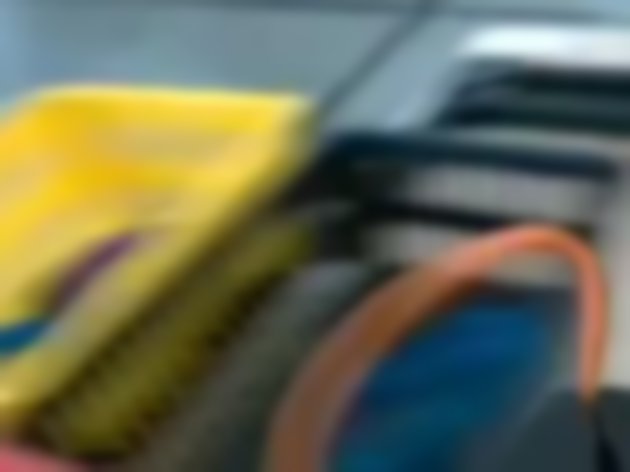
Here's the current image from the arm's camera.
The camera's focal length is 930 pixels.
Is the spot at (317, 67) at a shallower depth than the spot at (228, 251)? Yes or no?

No

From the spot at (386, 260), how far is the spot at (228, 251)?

~61 millimetres

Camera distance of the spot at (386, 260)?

~325 millimetres

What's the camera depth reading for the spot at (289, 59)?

~3104 millimetres

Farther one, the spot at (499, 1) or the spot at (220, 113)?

The spot at (499, 1)

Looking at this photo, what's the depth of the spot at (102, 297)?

~255 millimetres

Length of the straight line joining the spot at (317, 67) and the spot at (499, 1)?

~679 millimetres

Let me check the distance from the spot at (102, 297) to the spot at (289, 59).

~2909 millimetres

